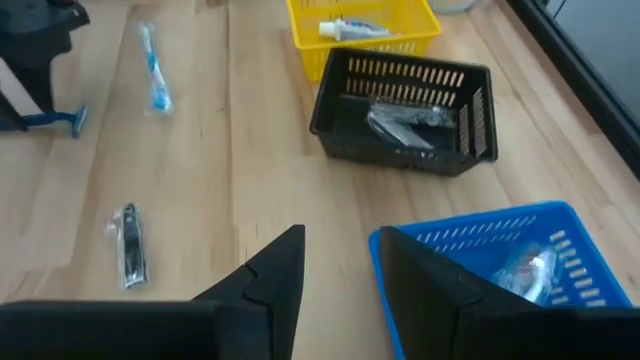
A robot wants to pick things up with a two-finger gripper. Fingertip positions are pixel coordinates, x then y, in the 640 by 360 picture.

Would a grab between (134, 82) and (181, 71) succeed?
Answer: Yes

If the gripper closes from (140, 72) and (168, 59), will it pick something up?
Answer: Yes

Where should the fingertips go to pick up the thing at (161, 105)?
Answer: [[141, 74], [169, 66]]

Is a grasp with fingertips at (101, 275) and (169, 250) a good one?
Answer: Yes

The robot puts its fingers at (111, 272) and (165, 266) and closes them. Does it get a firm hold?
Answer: Yes

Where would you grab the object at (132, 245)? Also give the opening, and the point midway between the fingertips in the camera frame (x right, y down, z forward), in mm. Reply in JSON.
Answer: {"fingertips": [[110, 259], [160, 245]], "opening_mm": 42, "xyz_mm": [-154, 59, 273]}

